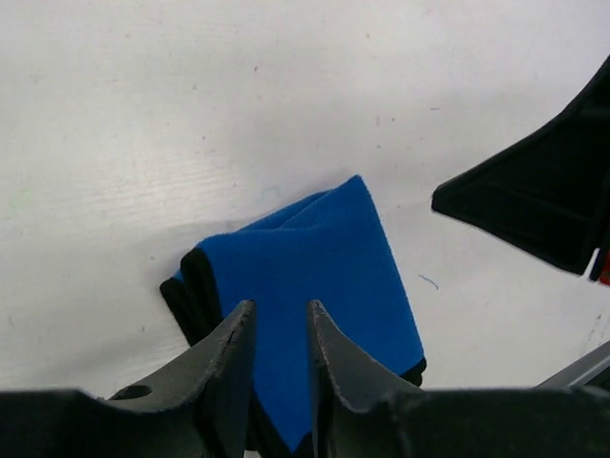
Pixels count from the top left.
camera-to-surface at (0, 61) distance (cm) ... 20.2
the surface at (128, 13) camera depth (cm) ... 23.1
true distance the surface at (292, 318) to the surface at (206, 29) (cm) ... 18.6
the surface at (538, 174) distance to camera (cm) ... 16.9
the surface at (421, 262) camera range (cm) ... 32.4
